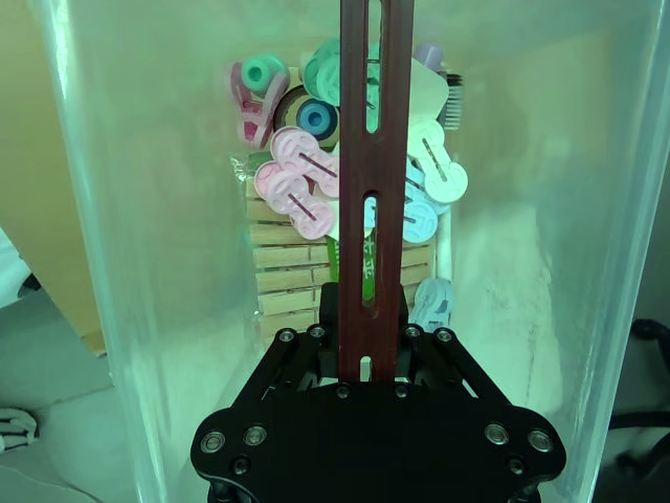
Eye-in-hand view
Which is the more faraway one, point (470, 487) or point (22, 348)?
point (22, 348)
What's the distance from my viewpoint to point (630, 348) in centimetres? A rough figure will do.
approx. 126 cm
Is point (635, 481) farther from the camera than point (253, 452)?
yes
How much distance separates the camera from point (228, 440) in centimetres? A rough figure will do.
approx. 11 cm
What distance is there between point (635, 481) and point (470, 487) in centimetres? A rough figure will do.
approx. 178 cm
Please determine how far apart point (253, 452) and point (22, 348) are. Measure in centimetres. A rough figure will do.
approx. 114 cm
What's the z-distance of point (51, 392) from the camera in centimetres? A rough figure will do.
approx. 103 cm
